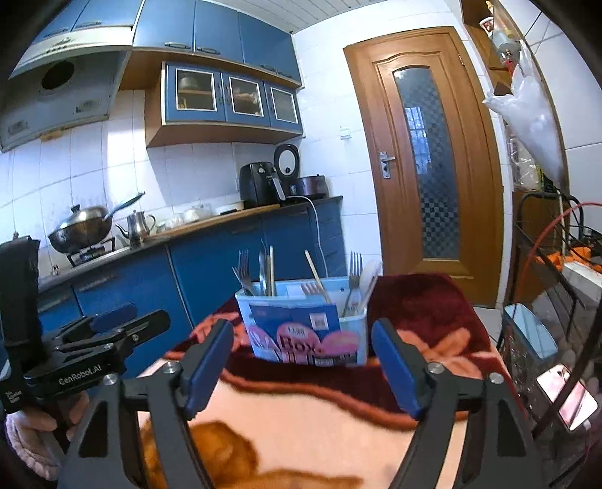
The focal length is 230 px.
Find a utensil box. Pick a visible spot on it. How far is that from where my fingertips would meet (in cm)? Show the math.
Where the fingertips would meet: at (303, 324), depth ≈ 12.9 cm
Utensil box: at (291, 326), depth ≈ 29.4 cm
Forward = object depth - fingertip depth = 29.4 - 12.9 = 16.5 cm
Right of the fingertips ≈ -1.4 cm
Down from the fingertips ≈ 4.9 cm
Distance = sqrt(forward^2 + right^2 + down^2) = sqrt(16.5^2 + (-1.4)^2 + 4.9^2) = 17.3 cm
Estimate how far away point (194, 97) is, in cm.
88.4
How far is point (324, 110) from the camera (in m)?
1.441
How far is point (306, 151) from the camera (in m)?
1.649
